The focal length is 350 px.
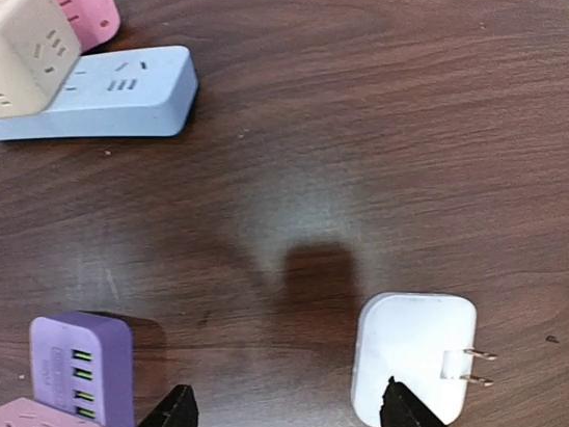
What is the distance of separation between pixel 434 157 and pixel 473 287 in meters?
0.070

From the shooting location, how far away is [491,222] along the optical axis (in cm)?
16.3

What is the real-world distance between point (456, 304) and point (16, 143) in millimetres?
289

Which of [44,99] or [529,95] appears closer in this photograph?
[44,99]

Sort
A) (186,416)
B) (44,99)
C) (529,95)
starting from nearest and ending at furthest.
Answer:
(186,416) → (44,99) → (529,95)

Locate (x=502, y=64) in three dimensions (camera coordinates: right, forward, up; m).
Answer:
(0.133, 0.174, 0.091)

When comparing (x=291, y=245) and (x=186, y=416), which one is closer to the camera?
(x=186, y=416)

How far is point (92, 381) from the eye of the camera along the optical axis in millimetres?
139

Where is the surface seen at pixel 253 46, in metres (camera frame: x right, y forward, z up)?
(-0.018, 0.188, 0.097)

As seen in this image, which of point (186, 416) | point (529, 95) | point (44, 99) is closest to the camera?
point (186, 416)

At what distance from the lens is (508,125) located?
169 mm

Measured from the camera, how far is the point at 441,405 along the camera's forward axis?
13.6cm

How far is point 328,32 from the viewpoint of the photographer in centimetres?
18.6

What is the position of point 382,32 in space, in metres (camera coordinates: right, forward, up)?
(0.058, 0.183, 0.106)

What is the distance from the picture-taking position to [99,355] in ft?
0.461

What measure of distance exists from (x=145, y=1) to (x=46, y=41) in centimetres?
9.3

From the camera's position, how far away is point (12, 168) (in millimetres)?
194

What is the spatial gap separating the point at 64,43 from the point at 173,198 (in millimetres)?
109

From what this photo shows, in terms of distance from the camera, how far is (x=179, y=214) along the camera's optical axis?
17.8 centimetres

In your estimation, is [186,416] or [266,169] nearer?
[186,416]

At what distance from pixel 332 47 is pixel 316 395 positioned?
0.187 metres

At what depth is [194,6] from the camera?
0.197 meters

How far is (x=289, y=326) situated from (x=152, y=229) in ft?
0.286
